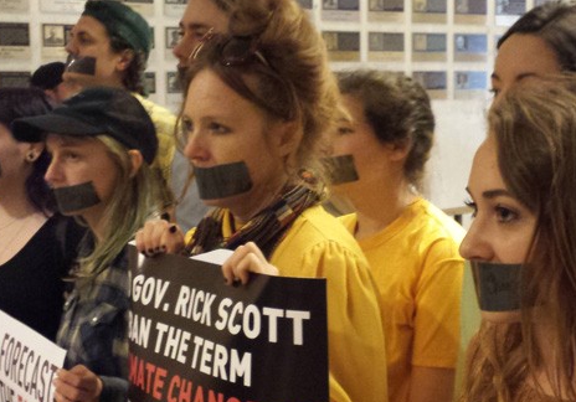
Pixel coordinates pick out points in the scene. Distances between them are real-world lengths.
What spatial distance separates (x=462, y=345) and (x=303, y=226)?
1.48 ft

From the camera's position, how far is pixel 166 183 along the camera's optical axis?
2621mm

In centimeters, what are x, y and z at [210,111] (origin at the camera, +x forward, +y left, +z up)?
(187, 14, 16)

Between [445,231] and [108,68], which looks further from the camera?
[108,68]

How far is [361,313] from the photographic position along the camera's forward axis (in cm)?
173

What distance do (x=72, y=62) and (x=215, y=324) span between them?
2.28 m

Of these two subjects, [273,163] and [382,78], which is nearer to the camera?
[273,163]

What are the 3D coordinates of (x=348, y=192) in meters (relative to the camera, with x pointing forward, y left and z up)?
(2.56, -0.15, 0.02)

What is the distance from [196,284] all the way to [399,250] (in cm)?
75

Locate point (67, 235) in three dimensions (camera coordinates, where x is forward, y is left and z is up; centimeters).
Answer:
(280, 58, -9)

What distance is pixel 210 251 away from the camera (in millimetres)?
1885

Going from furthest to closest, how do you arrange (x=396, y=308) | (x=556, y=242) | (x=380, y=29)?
(x=380, y=29) > (x=396, y=308) > (x=556, y=242)

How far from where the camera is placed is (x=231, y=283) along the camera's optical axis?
167 centimetres

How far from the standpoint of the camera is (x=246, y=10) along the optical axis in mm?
1892

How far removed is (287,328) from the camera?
1577 millimetres

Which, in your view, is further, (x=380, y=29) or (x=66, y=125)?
(x=380, y=29)

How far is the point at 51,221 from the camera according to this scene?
287 cm

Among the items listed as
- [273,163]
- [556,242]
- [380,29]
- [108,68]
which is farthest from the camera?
[380,29]

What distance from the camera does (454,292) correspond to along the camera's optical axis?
2289 mm

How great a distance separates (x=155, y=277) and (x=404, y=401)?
0.72 meters

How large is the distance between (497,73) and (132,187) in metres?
0.92

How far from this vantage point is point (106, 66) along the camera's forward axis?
3791mm

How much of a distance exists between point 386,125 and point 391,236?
315 millimetres
